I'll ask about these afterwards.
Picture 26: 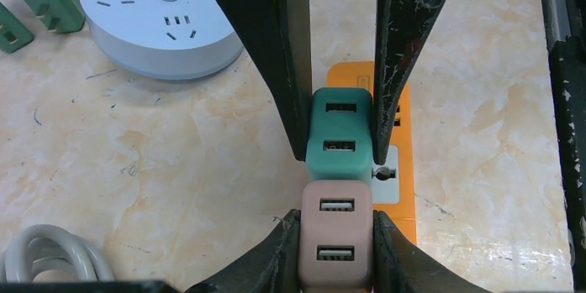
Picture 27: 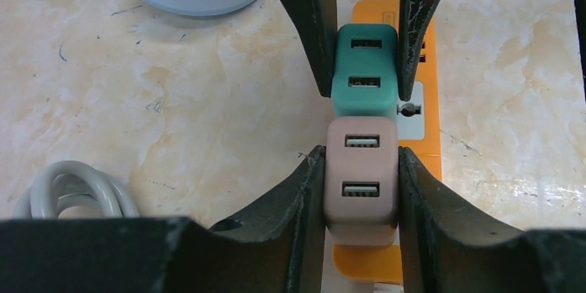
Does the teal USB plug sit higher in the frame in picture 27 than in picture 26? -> Yes
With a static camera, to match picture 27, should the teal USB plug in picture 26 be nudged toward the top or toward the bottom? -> Toward the top
